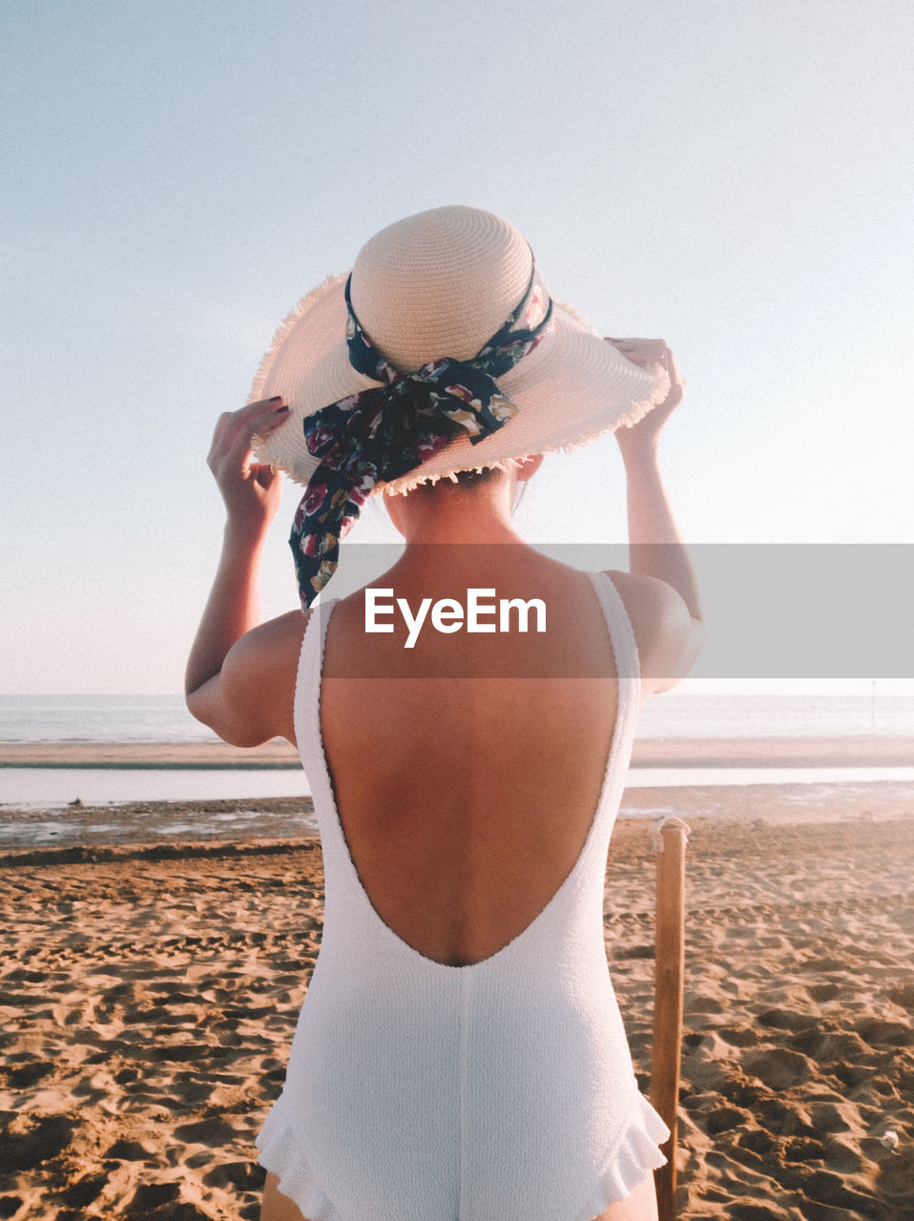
The floral scarf located at (400, 427) and the straw sun hat located at (455, 320) are eleven centimetres apart.
Looking through the camera, the surface at (524, 662) is about ninety-seven centimetres away.
Seen from the camera, the floral scarf located at (400, 427) lies at a depth of one hundred two centimetres.
Looking through the camera, the straw sun hat located at (455, 320) is about one hundred three centimetres away.
Between the surface at (508, 944) and the hat brim located at (538, 387), the more distant from the lens is the hat brim located at (538, 387).
Measured from the camera, the surface at (528, 606) is ninety-nine centimetres away.
The hat brim located at (538, 387) and the surface at (528, 606) are twenty-three centimetres apart.
